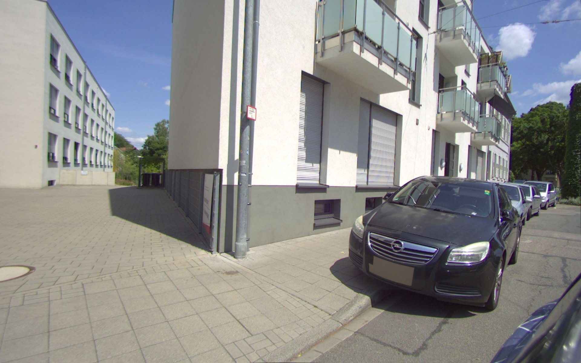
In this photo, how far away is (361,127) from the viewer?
861cm

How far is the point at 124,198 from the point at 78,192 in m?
4.18

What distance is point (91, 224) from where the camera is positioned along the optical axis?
7.15 metres

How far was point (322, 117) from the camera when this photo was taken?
7235mm

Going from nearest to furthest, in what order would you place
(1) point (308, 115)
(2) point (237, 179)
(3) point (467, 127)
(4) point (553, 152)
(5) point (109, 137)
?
1. (2) point (237, 179)
2. (1) point (308, 115)
3. (3) point (467, 127)
4. (4) point (553, 152)
5. (5) point (109, 137)

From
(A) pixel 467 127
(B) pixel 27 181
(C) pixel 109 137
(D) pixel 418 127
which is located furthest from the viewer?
(C) pixel 109 137

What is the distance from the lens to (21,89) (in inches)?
692

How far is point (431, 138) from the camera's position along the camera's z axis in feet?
40.4

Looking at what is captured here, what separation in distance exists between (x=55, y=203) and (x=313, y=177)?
34.5 ft

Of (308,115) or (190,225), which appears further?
(190,225)

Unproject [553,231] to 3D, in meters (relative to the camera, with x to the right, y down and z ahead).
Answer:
(8.07, 1.56, 9.08)

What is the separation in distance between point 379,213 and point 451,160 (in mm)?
13998

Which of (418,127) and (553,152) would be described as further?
(553,152)

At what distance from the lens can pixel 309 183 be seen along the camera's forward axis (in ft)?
22.6

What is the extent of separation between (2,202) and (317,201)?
11.9 m

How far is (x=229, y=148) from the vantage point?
5072 millimetres

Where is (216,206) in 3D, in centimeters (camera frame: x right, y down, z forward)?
(-117, 45, 499)

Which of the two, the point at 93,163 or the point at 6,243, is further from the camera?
the point at 93,163

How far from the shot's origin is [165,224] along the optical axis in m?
7.29

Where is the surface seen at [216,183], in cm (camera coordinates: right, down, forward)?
(-115, 9, 495)

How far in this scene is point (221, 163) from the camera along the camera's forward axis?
4.96 meters

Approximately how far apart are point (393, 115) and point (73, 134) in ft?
87.1

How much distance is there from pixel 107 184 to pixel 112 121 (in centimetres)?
3327
